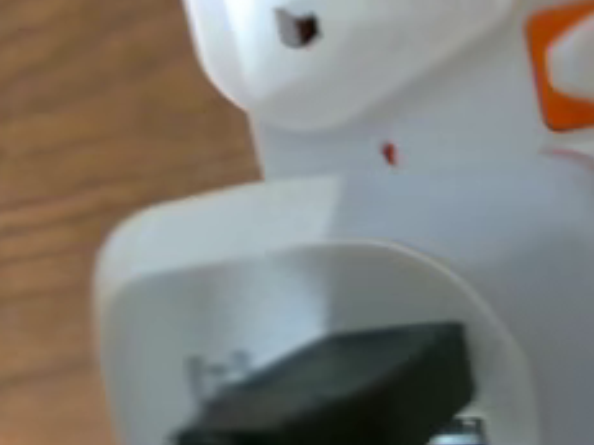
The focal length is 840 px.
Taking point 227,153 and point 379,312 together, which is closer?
point 379,312

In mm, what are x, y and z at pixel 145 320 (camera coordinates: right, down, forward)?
(-18, 11, 98)

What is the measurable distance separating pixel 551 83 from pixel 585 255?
0.107ft

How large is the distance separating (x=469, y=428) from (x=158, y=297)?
0.038 meters

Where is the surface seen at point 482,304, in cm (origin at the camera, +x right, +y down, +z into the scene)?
(1.8, 0.8, 7.9)

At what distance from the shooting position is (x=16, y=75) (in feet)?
0.581

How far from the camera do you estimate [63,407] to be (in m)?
0.187

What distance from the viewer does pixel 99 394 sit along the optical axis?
18.2 cm

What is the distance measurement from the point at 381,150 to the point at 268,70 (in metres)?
0.019

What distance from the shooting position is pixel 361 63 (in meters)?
0.112

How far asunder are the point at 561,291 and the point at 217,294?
0.037 m

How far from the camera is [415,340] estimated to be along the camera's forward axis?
0.244 feet

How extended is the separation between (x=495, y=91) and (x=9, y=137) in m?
0.114

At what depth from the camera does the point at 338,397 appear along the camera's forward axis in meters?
0.061

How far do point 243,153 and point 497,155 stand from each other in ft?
0.196

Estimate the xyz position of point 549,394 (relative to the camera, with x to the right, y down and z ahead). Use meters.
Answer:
(0.024, 0.016, 0.078)

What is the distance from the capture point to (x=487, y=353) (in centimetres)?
7.9

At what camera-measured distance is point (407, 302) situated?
8.1cm

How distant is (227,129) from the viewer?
0.514ft

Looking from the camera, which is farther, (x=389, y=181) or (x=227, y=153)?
(x=227, y=153)
